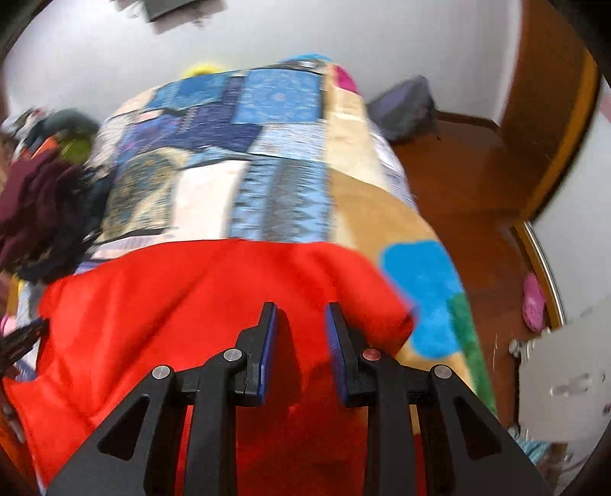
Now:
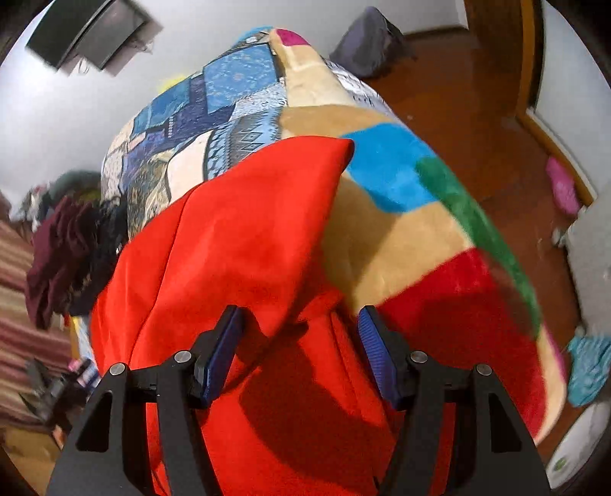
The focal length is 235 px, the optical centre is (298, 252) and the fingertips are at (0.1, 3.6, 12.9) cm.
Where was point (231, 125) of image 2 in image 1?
[271, 166]
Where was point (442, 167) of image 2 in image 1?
[467, 307]
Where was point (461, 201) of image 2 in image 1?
[475, 350]
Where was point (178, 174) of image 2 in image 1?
[191, 197]
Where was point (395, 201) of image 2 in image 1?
[429, 345]
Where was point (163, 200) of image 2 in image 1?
[162, 216]
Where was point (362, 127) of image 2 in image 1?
[411, 239]
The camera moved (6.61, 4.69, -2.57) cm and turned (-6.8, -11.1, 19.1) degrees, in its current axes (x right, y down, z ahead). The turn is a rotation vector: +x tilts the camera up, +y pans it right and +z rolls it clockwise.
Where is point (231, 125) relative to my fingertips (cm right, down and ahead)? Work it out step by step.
Match in image 1: (271, 166)
Lens distortion: too large to triangulate
Depth ≈ 24.6 cm
Right of the camera ≈ -8.1 cm
Down from the camera ≈ -15.4 cm
From the fingertips = (right, down, depth) - fingertips = (-8.1, -15.4, 24.6) - (0.1, 3.6, 12.9) = (-8.2, -19.0, 11.7) cm
Between the fingers? no
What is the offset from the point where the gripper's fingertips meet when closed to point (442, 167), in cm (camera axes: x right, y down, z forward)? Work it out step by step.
Match in image 1: (467, 307)
Lens distortion: too large to triangulate
Depth ≈ 16.4 cm
Right of the camera ≈ 12.3 cm
Down from the camera ≈ -7.3 cm
From the fingertips = (right, down, depth) - fingertips = (12.3, -7.3, 16.4) - (0.1, 3.6, 12.9) = (12.2, -10.9, 3.5) cm
Between the fingers? no
